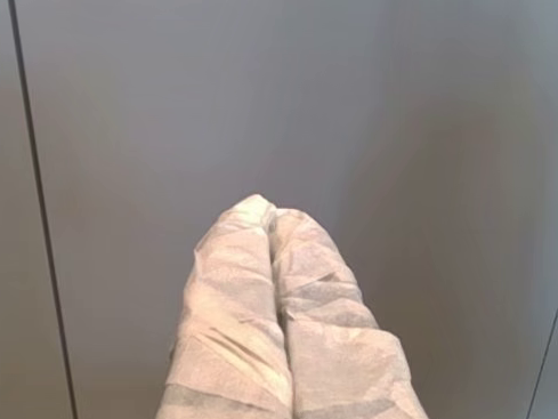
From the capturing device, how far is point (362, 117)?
22.58 inches

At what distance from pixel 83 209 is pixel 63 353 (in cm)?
14.3

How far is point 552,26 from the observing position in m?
0.585

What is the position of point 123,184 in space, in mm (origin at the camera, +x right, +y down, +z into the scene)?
(-119, -18, 563)

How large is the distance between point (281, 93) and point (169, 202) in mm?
119

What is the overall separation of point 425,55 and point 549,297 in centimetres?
26.7

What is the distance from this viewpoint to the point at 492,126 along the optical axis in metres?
0.612

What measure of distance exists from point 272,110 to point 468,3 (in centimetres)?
16.1

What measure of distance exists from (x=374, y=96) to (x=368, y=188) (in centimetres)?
7.7

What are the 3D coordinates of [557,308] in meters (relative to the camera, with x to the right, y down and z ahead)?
(0.250, 0.092, 0.706)

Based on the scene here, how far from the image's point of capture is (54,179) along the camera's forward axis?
553 millimetres

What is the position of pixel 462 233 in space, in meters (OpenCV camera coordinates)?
(0.153, 0.022, 0.655)

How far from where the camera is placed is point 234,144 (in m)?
0.558

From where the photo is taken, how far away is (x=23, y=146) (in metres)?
0.538

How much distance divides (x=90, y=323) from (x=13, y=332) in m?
0.067

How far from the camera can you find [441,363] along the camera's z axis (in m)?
0.723

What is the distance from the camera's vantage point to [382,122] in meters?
0.585

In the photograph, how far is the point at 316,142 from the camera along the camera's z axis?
1.865 feet
